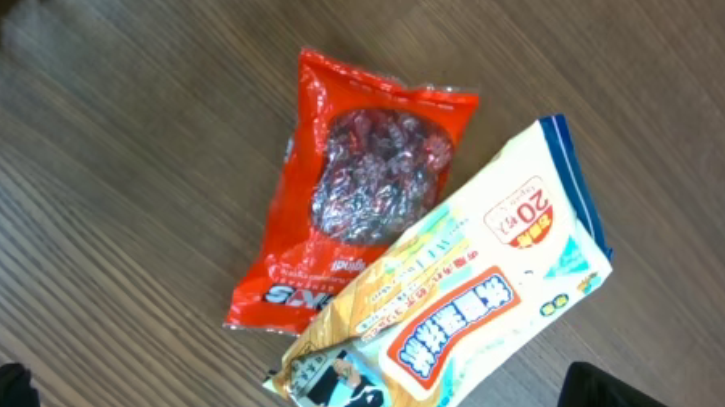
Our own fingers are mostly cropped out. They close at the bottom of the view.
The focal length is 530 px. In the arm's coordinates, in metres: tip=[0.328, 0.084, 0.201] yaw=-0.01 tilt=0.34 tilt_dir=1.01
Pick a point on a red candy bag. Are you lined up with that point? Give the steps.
Red candy bag: at (371, 148)
Where the gripper would land: (229, 204)
Offset right in the image ≈ 0.072 m
Offset up in the image ≈ 0.035 m
Image right, in the arm's axes = (cos(yaw), sin(yaw)) = (cos(-0.01), sin(-0.01)) = (1.000, -0.010)
Image up, in the arm's axes = (-sin(yaw), cos(yaw)) = (0.010, 1.000)
Move = offset right × image right + offset up × image up = 0.072 × (1.000, -0.010) + 0.035 × (0.010, 1.000) = (0.072, 0.034) m
New position = tip + move = (0.328, 0.084) + (0.072, 0.034) = (0.400, 0.118) m
Length of the move = √(0.072² + 0.034²) = 0.080 m
Lined up (within 0.02 m)? 0.080 ≥ 0.02, so no
